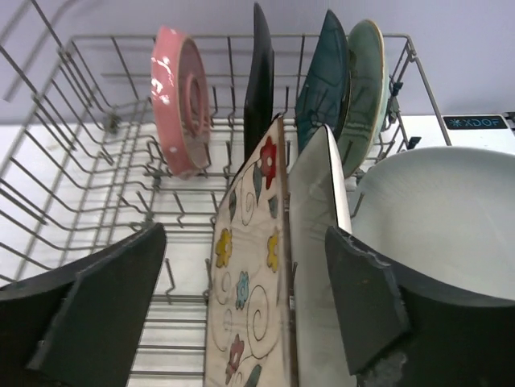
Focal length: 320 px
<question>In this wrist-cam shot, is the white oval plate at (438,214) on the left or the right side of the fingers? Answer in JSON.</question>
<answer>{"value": "right"}</answer>
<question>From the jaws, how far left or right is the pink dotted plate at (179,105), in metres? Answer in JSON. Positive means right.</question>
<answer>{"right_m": -0.082}</answer>
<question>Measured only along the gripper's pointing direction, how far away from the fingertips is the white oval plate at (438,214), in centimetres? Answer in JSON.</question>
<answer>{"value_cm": 8.8}</answer>
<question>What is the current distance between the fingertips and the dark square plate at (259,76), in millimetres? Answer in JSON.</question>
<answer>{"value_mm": 205}</answer>
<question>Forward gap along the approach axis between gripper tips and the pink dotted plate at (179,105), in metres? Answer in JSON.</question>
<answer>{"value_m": 0.215}</answer>
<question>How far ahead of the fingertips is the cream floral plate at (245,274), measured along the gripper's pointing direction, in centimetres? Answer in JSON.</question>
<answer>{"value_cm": 4.2}</answer>
